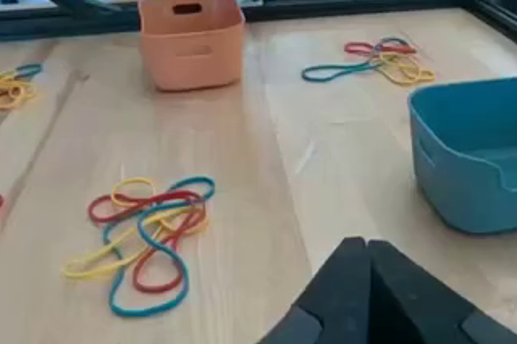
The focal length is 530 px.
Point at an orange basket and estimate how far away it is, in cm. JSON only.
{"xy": [191, 36], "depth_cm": 47.2}
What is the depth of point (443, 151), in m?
0.29
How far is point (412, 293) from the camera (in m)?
0.08
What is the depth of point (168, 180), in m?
0.38
